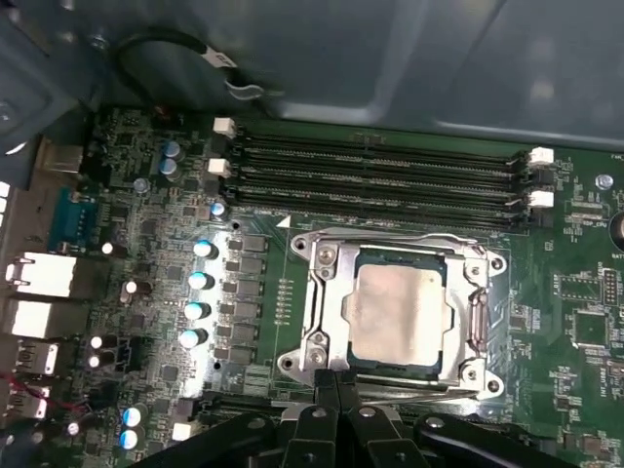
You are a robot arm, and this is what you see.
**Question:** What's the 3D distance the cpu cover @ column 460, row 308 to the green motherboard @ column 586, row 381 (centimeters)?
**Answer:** 7 cm

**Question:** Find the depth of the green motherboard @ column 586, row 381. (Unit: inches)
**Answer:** 7 in

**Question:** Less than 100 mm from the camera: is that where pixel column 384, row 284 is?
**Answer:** no

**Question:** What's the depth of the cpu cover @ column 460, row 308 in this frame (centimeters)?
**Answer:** 17 cm

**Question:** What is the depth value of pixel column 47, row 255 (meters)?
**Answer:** 0.16 m

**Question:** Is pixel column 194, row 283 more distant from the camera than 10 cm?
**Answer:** yes

